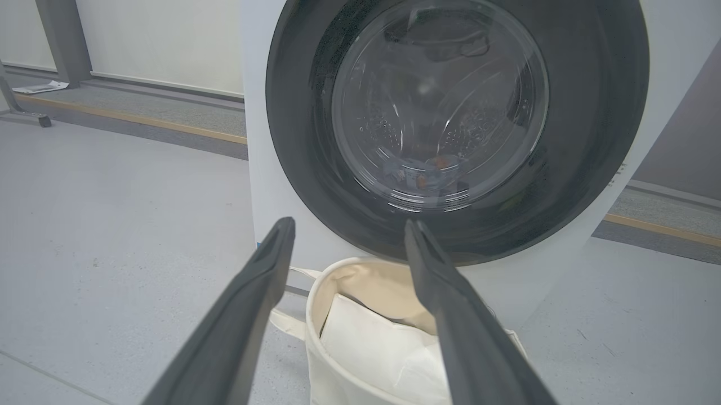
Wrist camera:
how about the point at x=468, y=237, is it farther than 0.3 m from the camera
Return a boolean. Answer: True
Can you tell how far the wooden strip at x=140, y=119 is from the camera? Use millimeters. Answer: I'd say 1374 mm.
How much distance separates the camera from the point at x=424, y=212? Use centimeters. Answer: I'd say 48.3 cm.
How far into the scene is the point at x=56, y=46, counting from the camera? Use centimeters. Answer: Estimated at 150.9 cm.
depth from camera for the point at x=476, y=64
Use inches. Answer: 14.7 in.
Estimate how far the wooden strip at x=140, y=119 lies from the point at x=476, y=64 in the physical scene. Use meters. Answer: My estimate is 1.630 m.
